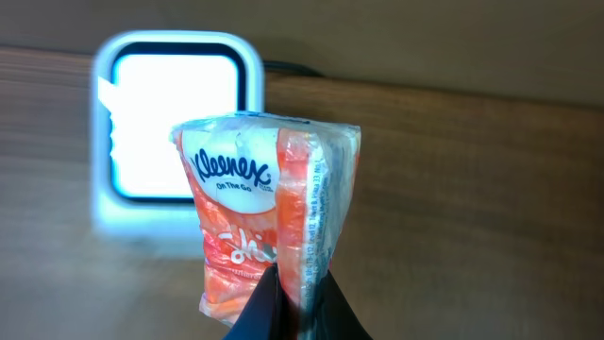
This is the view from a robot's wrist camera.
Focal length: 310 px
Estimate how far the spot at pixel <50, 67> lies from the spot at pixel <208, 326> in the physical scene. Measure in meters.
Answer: roughly 0.251 meters
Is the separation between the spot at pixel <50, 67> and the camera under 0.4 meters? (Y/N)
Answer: Y
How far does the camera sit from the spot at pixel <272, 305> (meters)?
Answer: roughly 0.068 meters
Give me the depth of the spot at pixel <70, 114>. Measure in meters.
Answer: roughly 0.246 meters
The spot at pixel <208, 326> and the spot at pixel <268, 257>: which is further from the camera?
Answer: the spot at pixel <208, 326>
